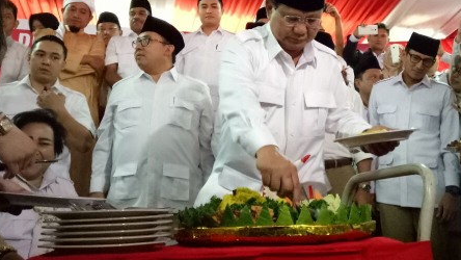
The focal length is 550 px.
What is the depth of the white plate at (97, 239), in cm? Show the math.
Edge pixels: (39, 241), (171, 239)
Actual size: about 25.7 cm
Size in pixels = sqrt((171 - 39)^2 + (241 - 239)^2) = 132 px
Distance from the camera = focal length * actual size / size in pixels = 550 * 25.7 / 132 = 107.1 cm
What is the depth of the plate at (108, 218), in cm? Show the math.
Edge pixels: (44, 219), (174, 215)
Actual size: about 26.0 cm
Size in pixels = sqrt((174 - 44)^2 + (219 - 215)^2) = 130 px
Distance from the camera = focal length * actual size / size in pixels = 550 * 26.0 / 130 = 110.0 cm
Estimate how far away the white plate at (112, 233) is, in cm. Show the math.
Edge pixels: (44, 233), (172, 229)
Actual size: about 25.2 cm
Size in pixels = sqrt((172 - 44)^2 + (233 - 229)^2) = 128 px
Distance from the camera = focal length * actual size / size in pixels = 550 * 25.2 / 128 = 108.3 cm
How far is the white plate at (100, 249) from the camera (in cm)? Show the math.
Edge pixels: (49, 251), (166, 245)
Actual size: about 22.9 cm
Size in pixels = sqrt((166 - 49)^2 + (251 - 245)^2) = 117 px
Distance from the camera = focal length * actual size / size in pixels = 550 * 22.9 / 117 = 107.6 cm
